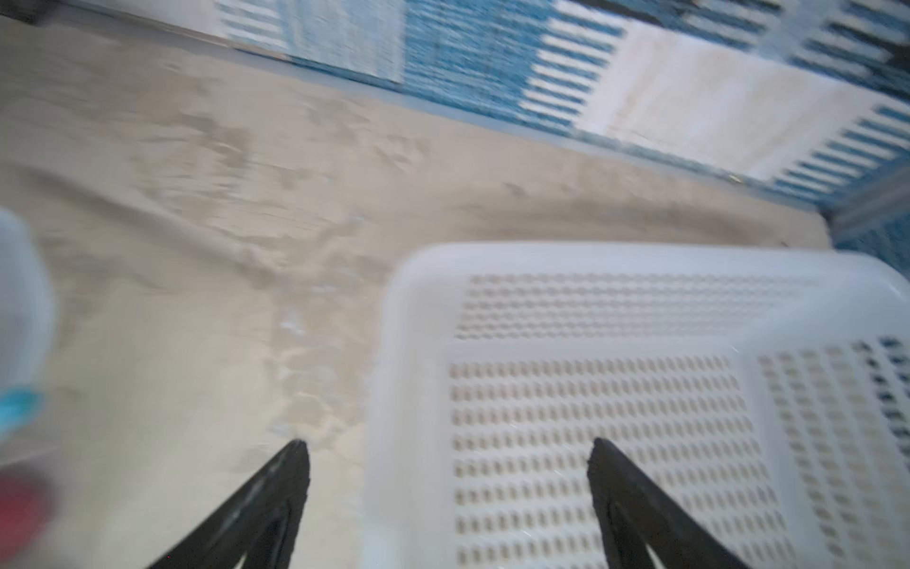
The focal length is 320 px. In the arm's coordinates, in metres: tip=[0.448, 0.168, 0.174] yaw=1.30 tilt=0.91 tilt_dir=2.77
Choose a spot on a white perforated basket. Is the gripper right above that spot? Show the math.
White perforated basket: pixel (590, 261)
Going straight down, the gripper lands at: (420, 448)
Error right in the image ~ 0.090 m
Error up in the image ~ 0.092 m
Image right, in the arm's axes = (cos(yaw), sin(yaw)) = (cos(1.30), sin(1.30)) = (0.267, 0.964)
Image up, in the arm's axes = (-sin(yaw), cos(yaw)) = (-0.964, 0.267)
Move = error right * image right + error up * image up = 0.090 * (0.267, 0.964) + 0.092 * (-0.964, 0.267) = (-0.065, 0.111) m
Target = tip + move = (0.448, 0.168) + (-0.065, 0.111) = (0.383, 0.279) m
Distance to move = sqrt((-0.065)**2 + 0.111**2) = 0.129 m
Lined up (within 0.02 m)? 0.129 >= 0.02, so no
